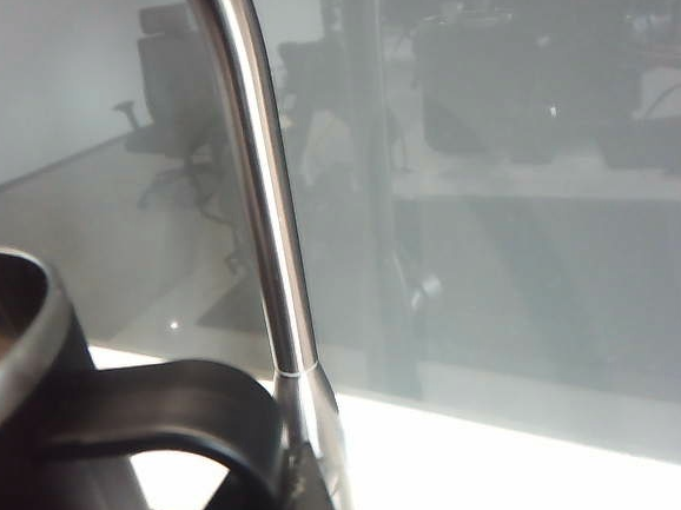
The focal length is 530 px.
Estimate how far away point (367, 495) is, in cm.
38.2
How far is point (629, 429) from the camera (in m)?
0.32
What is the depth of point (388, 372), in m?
0.37
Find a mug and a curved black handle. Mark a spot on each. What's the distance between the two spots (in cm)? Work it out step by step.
Mug: pixel (46, 429), depth ≈ 7.7 cm
Curved black handle: pixel (198, 406), depth ≈ 7.9 cm
Gap across the image ≈ 2.1 cm
Depth gap = 7.9 − 7.7 = 0.2 cm
Straight-line distance = √(gap across the image² + depth gap²) = √(2.1² + 0.2²) = 2.1 cm
